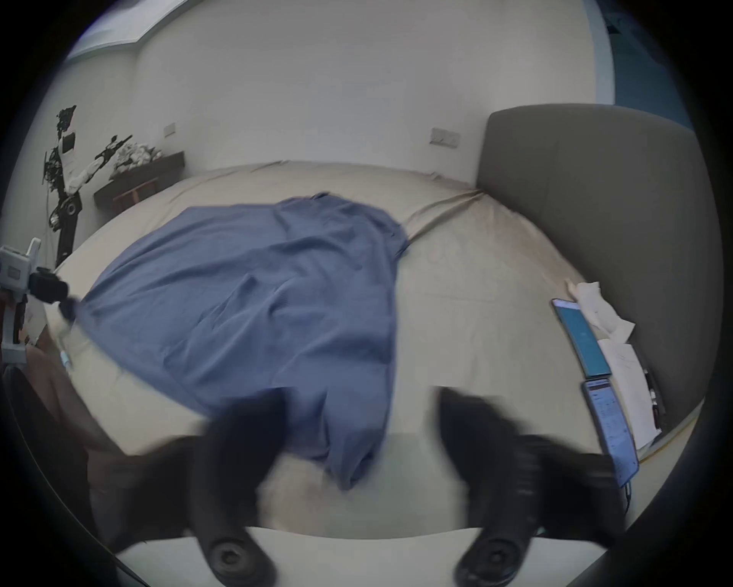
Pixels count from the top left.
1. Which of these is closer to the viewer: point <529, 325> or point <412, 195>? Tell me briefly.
It looks like point <529, 325> is nearer.
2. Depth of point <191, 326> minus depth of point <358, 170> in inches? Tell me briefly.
Something like -31.9 inches.
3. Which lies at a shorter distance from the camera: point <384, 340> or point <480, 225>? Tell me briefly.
Point <384, 340>, by the look of it.
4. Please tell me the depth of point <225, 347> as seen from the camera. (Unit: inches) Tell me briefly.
About 7.4 inches from the camera.
